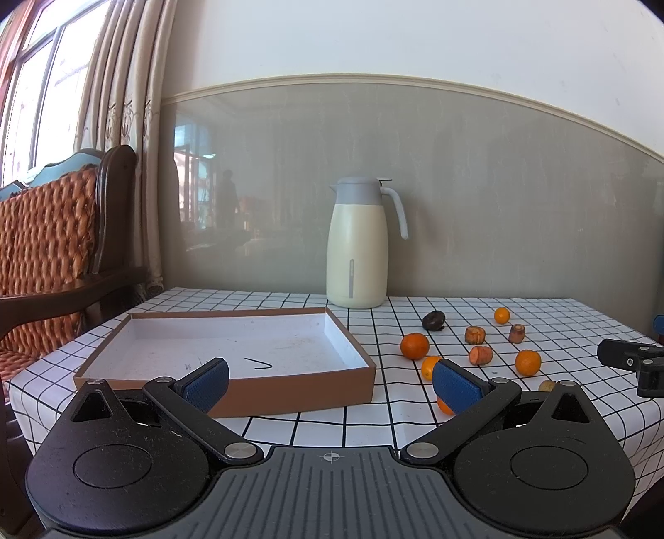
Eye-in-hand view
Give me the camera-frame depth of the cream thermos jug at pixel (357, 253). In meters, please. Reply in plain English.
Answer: It's about 0.617 m away.
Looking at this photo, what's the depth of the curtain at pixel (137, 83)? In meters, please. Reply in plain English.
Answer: Looks like 0.613 m.
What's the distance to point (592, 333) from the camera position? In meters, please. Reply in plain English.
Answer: The depth is 0.466 m.
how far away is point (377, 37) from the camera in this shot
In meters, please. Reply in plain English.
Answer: It's about 0.641 m away.
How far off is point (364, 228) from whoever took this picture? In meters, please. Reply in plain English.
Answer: 0.612 m, roughly.
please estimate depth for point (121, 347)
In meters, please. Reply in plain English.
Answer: That's 0.369 m.
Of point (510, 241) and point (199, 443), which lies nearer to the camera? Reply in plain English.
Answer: Pretty sure it's point (199, 443).
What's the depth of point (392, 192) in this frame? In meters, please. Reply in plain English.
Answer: It's roughly 0.610 m from the lens.
